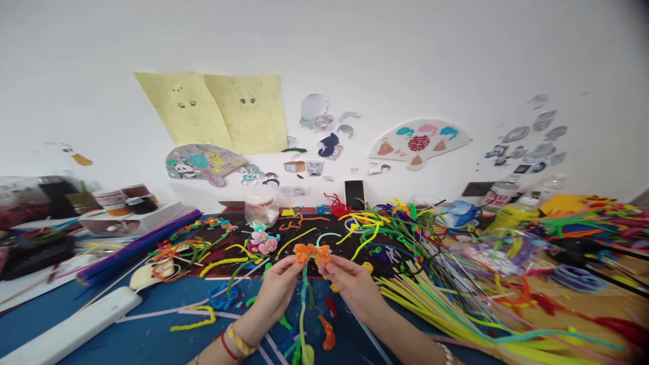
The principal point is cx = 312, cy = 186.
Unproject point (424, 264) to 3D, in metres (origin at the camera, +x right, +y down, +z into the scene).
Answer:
(0.266, 0.246, 0.379)

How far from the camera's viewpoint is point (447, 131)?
1.739 ft

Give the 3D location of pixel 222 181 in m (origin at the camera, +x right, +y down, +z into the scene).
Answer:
(-0.371, -0.028, 0.658)

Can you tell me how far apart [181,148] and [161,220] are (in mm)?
366

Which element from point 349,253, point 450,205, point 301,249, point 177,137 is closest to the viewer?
point 301,249

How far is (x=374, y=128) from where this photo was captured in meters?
0.53

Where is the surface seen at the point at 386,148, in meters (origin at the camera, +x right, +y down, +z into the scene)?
(0.260, -0.175, 0.564)

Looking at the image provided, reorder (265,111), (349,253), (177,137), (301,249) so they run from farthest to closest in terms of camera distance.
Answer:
(177,137)
(265,111)
(349,253)
(301,249)

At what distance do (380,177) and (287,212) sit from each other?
415 millimetres

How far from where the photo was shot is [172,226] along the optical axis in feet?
1.71

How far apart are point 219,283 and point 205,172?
50.5 centimetres

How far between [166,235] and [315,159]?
23.25 inches

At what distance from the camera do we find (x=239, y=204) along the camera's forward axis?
2.407ft

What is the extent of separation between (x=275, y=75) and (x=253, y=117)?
16.3 centimetres

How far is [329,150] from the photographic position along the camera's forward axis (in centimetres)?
57.4

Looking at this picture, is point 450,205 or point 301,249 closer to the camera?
point 301,249

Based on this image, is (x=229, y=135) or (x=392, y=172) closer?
(x=229, y=135)

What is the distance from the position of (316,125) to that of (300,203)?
0.42m

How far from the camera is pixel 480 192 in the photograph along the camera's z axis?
0.68 meters

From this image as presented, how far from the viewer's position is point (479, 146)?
567 mm

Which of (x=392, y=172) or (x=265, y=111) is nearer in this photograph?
(x=265, y=111)

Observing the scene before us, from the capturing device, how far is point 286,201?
0.71m

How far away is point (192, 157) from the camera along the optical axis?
1.997 feet
